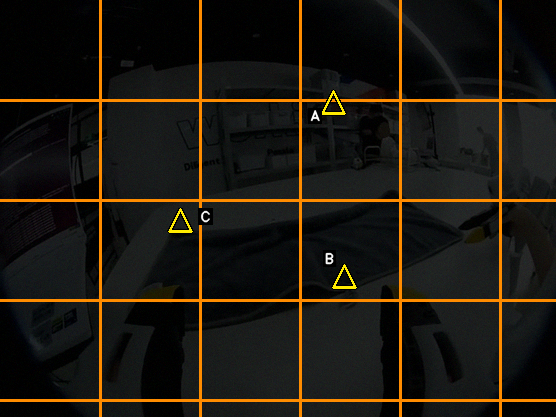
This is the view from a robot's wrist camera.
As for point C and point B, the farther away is point C.
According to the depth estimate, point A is 10 feet from the camera.
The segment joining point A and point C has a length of 12 feet.
